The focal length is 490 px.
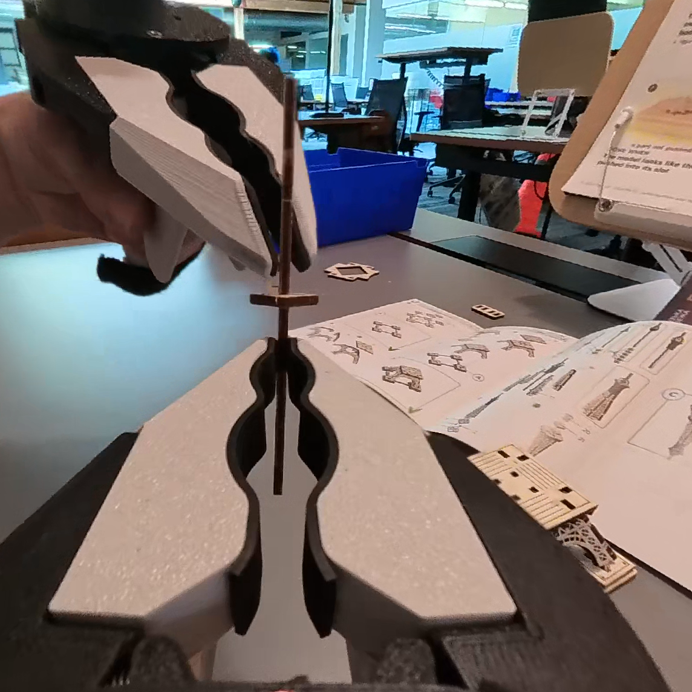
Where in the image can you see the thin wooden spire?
(280, 395)

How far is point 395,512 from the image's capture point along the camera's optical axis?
7.8cm

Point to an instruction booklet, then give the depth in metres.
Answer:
[682,432], 0.283 metres

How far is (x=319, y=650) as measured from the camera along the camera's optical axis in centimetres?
18.2

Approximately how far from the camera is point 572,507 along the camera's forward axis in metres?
0.22

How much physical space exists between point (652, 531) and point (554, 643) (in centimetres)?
22.4

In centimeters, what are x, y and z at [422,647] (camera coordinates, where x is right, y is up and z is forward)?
(0.9, -3.7, 5.8)

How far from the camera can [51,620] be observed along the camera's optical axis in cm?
5.6

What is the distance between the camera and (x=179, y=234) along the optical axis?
15.9 centimetres

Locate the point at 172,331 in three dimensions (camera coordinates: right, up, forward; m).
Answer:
(-0.163, 0.013, 0.432)

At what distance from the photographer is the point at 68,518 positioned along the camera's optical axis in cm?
6.9

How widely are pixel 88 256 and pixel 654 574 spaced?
2.154 ft

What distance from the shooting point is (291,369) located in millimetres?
124

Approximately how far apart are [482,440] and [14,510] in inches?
10.35

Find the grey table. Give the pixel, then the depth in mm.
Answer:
(54, 369), 358 mm

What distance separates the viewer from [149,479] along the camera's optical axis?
78mm
